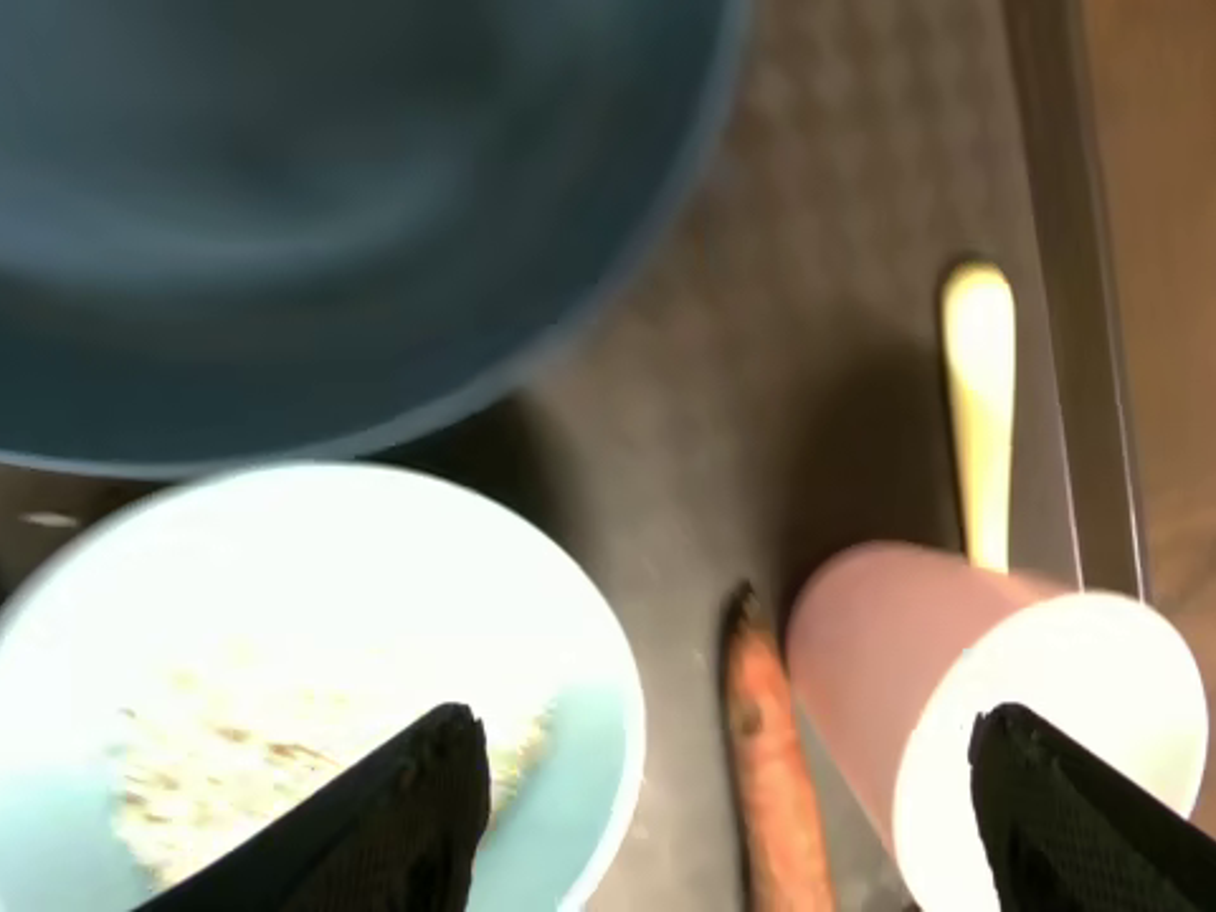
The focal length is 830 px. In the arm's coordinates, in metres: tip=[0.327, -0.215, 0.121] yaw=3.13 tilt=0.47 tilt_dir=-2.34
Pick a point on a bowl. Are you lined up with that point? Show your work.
Bowl: pixel (340, 566)
Spot straight below the gripper: (591, 575)
Gap right in the image ≈ -0.051 m
Gap up in the image ≈ -0.002 m
Image right, in the arm's axes = (cos(yaw), sin(yaw)) = (cos(3.13), sin(3.13)) = (-1.000, 0.012)
Image up, in the arm's axes = (-sin(yaw), cos(yaw)) = (-0.012, -1.000)
Move = gap right × image right + gap up × image up = -0.051 × (-1.000, 0.012) + (-0.002) × (-0.012, -1.000) = (0.051, 0.001) m
New position = tip + move = (0.327, -0.215) + (0.051, 0.001) = (0.378, -0.214) m
Length of the move = √(0.051² + 0.001²) = 0.051 m
Lined up (within 0.02 m)? 0.051 ≥ 0.02, so no
